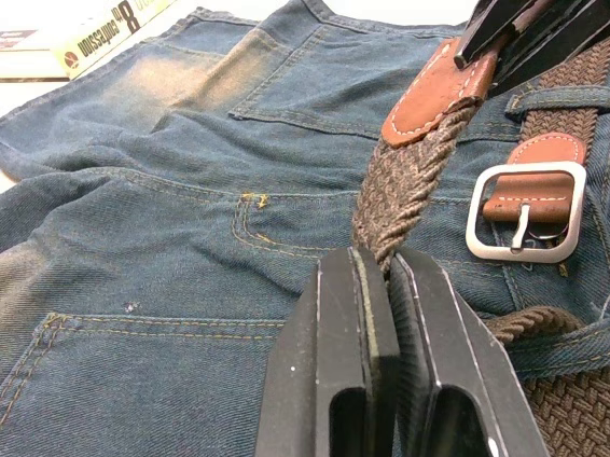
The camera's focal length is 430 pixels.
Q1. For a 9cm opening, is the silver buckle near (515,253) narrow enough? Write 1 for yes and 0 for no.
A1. 1

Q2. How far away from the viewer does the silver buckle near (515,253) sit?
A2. 6.8in.

